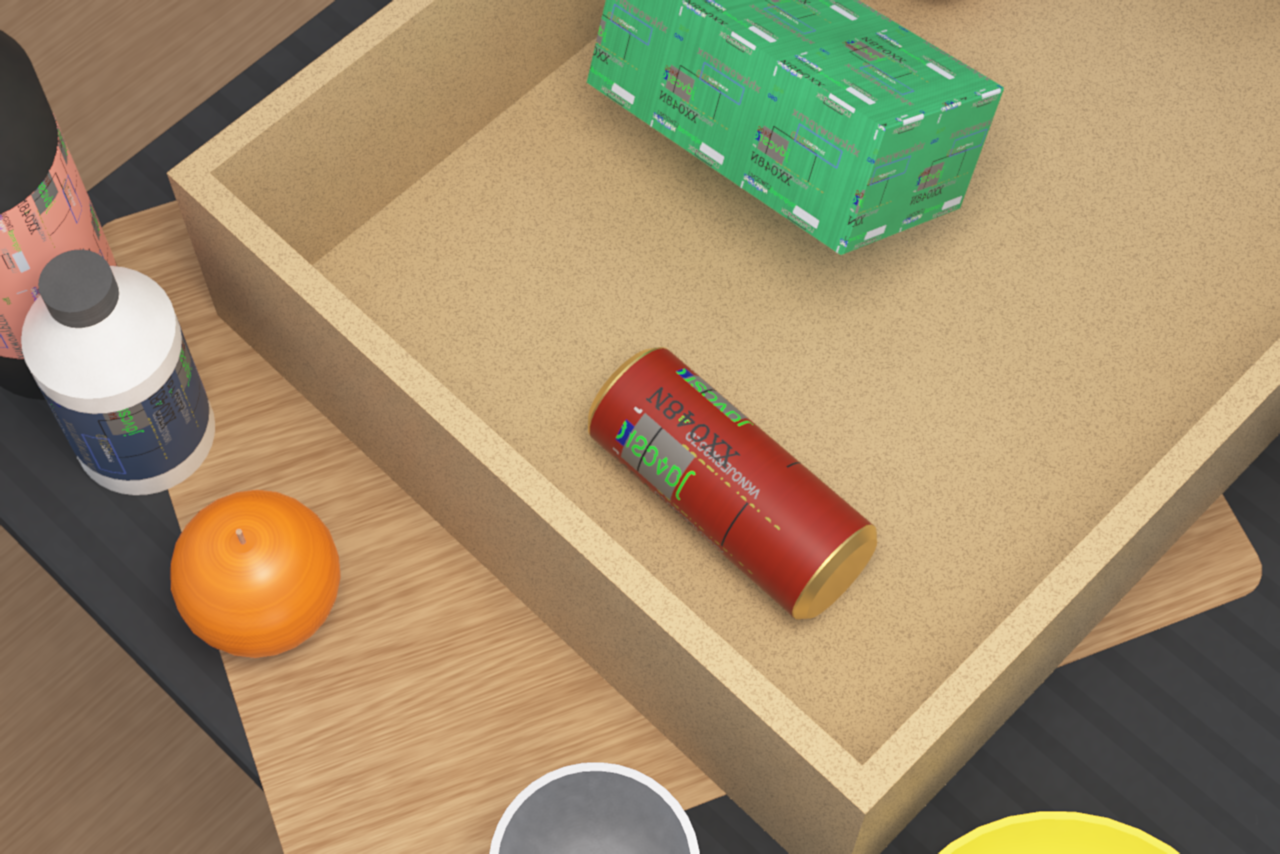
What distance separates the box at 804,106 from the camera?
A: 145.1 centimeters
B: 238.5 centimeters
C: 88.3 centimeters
C

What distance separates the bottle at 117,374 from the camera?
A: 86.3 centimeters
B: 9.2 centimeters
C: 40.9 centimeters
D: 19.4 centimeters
A

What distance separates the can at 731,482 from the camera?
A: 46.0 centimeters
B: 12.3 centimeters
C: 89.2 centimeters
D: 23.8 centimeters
C

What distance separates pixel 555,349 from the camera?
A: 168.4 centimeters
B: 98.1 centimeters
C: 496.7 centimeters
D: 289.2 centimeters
B

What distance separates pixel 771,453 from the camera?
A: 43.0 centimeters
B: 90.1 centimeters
B

